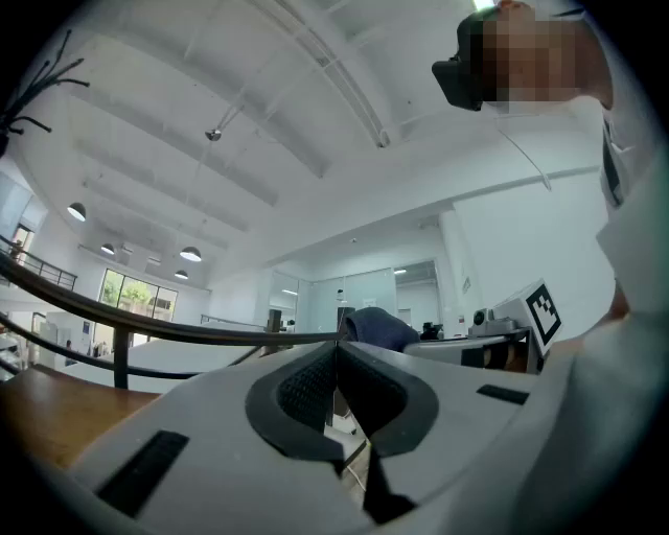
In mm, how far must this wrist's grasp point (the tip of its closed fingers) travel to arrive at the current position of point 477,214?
2028

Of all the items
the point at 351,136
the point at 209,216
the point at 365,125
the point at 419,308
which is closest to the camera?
the point at 365,125

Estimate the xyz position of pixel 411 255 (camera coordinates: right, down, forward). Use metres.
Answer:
(1.918, -0.321, 3.842)

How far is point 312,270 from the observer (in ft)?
18.524

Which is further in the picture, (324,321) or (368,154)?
(324,321)

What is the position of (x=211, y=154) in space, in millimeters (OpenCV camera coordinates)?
(-2717, -2478, 2442)

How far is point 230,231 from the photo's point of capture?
490.5 cm

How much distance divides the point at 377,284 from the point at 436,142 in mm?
3352

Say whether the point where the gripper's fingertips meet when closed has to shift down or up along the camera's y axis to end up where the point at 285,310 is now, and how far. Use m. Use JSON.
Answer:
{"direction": "down", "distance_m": 1.331}

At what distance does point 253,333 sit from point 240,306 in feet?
12.563

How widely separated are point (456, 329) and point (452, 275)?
130.9cm

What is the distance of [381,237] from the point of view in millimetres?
4455

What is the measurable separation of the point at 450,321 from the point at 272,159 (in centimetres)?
486.8

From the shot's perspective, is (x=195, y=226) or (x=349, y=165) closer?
(x=349, y=165)

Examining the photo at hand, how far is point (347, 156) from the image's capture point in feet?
9.075

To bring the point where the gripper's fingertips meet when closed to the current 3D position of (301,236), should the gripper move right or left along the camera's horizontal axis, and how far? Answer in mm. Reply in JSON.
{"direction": "left", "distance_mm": 647}

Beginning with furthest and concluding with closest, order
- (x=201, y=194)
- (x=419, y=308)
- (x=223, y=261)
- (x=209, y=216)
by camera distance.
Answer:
1. (x=419, y=308)
2. (x=223, y=261)
3. (x=209, y=216)
4. (x=201, y=194)

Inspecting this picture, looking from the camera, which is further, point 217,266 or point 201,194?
point 217,266

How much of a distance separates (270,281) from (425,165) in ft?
13.612

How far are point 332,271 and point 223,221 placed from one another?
389.4 centimetres

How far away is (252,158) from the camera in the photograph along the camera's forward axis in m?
2.738

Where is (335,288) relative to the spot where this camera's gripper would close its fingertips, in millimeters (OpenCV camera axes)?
(-65, 605, 4770)

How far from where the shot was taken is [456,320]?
2.453 metres

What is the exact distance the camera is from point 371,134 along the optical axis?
6.763 ft

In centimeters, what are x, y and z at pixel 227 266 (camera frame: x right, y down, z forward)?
(-413.3, -3.4, 527.4)

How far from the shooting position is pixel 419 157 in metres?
1.836

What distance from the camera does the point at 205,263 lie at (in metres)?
6.488
